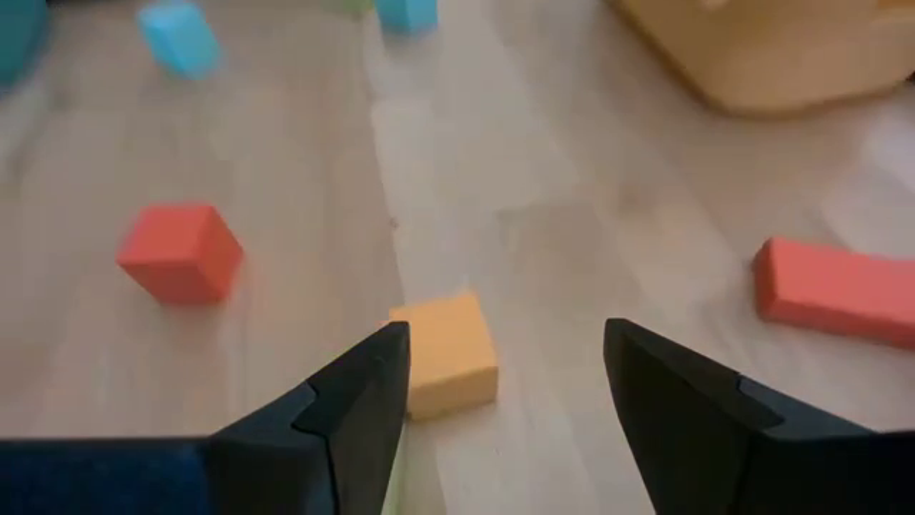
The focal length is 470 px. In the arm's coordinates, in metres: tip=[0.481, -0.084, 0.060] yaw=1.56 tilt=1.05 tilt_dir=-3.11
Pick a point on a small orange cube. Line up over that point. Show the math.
Small orange cube: at (446, 371)
Going straight down, the gripper lands at: (504, 432)
Error right in the image ≈ -0.016 m
Error up in the image ≈ 0.009 m
Image right, in the arm's axes = (cos(yaw), sin(yaw)) = (cos(1.56), sin(1.56)) = (0.011, 1.000)
Image up, in the arm's axes = (-sin(yaw), cos(yaw)) = (-1.000, 0.011)
Move = error right × image right + error up × image up = -0.016 × (0.011, 1.000) + 0.009 × (-1.000, 0.011) = (-0.009, -0.016) m
Goal = tip + move = (0.481, -0.084) + (-0.009, -0.016) = (0.472, -0.100) m
Distance to move = √((-0.009)² + (-0.016)²) = 0.018 m
Already lined up (within 0.02 m)? 0.018 < 0.02, so yes
